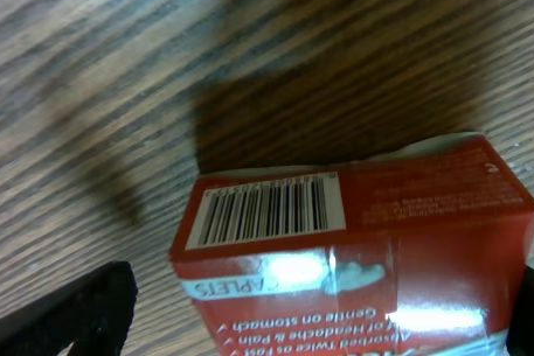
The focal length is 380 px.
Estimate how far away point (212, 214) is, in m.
0.081
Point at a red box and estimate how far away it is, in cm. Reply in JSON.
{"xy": [348, 258], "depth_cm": 7.2}
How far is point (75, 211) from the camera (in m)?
0.101
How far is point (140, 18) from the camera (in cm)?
7.5
